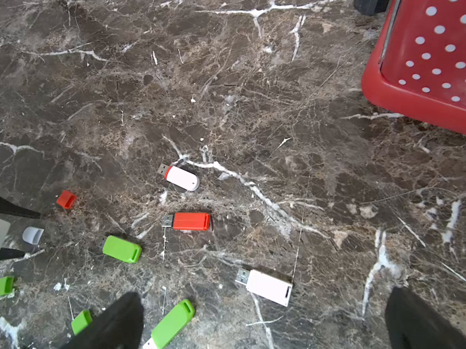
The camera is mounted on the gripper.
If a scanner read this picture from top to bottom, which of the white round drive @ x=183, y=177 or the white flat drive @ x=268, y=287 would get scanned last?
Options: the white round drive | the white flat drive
the white flat drive

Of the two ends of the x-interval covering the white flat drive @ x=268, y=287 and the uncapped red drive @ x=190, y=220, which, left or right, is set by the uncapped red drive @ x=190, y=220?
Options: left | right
left

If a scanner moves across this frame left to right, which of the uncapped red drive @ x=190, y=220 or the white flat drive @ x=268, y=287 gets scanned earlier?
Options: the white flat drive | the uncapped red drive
the uncapped red drive

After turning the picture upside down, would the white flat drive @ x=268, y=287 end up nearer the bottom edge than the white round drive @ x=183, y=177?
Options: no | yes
no

